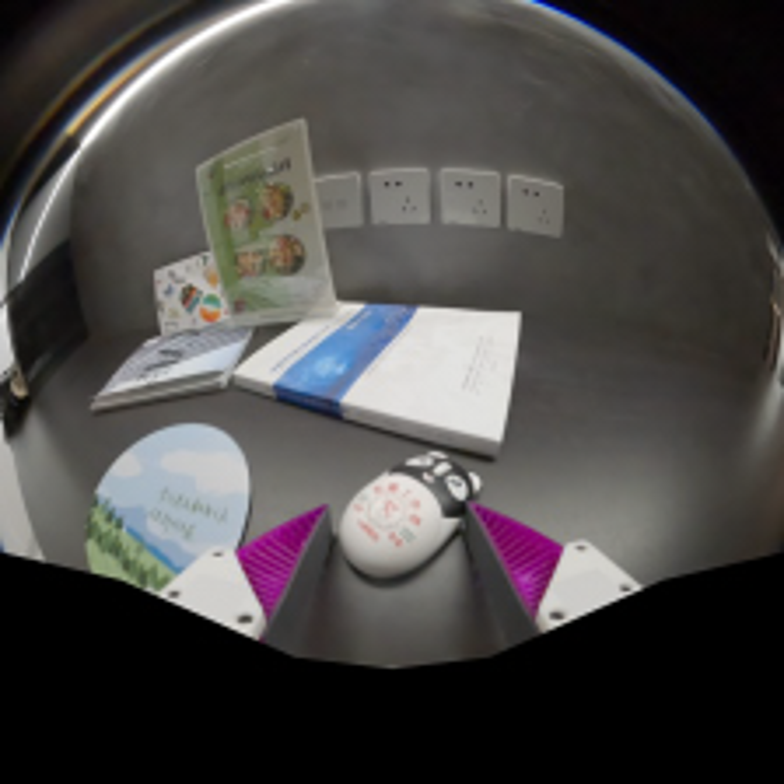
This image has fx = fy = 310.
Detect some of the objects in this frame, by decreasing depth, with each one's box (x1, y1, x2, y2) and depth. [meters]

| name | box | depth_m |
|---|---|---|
| white patterned card | [154, 252, 228, 336] | 0.493 |
| white wall socket | [315, 172, 364, 231] | 0.401 |
| small white book | [91, 326, 252, 410] | 0.395 |
| white wall socket | [368, 168, 430, 224] | 0.385 |
| white wall socket | [441, 168, 500, 228] | 0.371 |
| white wall socket | [508, 175, 564, 238] | 0.354 |
| green picture booklet | [196, 119, 336, 326] | 0.348 |
| small white book | [234, 304, 522, 455] | 0.299 |
| white panda computer mouse | [340, 452, 480, 578] | 0.158 |

